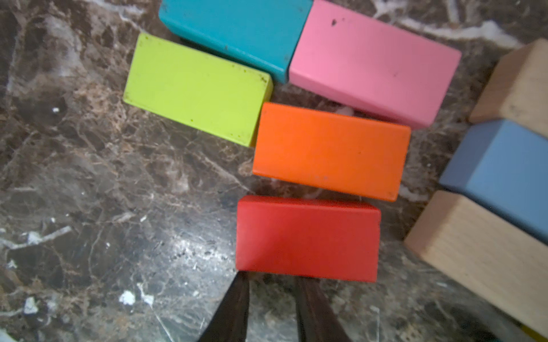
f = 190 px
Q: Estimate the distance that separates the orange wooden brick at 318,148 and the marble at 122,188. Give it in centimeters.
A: 10
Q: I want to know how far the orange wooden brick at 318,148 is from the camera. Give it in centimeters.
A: 8
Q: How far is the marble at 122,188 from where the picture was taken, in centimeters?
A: 10
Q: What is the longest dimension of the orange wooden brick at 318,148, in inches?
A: 2
